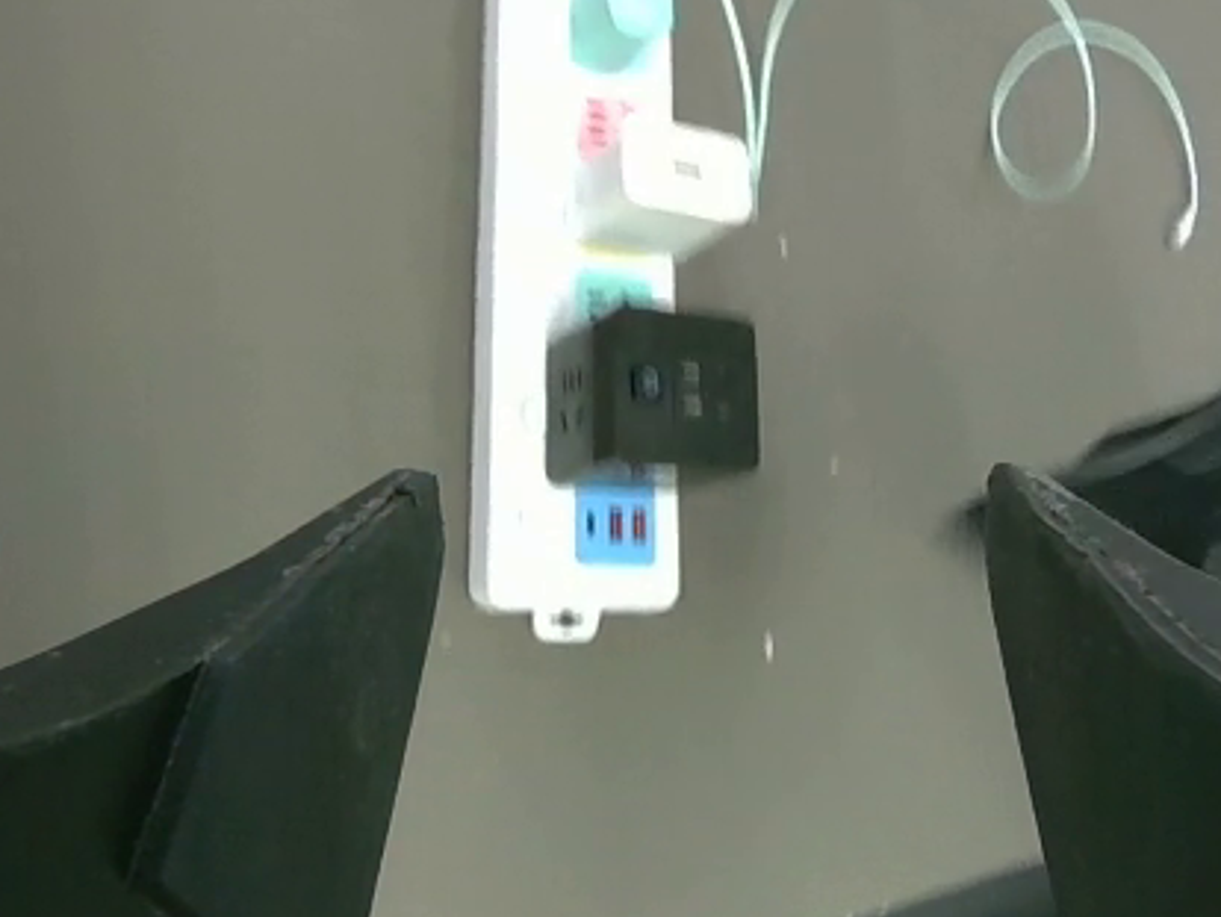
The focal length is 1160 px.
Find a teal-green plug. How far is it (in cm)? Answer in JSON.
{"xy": [617, 7], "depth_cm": 47.5}
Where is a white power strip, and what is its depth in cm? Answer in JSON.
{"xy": [564, 558], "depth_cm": 43.6}
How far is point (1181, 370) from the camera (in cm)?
67.0
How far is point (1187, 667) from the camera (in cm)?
8.3
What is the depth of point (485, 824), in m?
0.426
